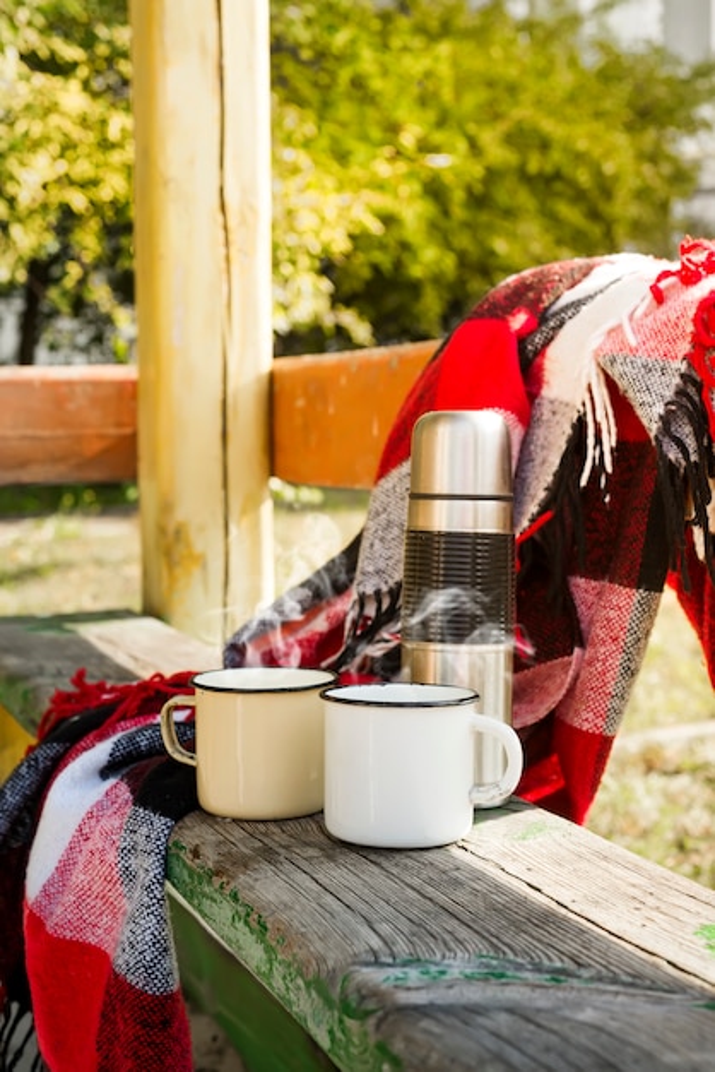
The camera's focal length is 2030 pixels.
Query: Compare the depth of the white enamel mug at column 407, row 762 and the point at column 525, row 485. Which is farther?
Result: point at column 525, row 485
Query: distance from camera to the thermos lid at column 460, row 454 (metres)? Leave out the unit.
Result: 1.300
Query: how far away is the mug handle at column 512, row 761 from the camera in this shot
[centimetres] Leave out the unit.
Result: 124.1
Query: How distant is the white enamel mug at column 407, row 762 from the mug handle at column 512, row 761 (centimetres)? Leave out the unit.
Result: 8.5
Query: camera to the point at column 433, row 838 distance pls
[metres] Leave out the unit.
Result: 1.206
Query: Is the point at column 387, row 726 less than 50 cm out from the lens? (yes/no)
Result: no
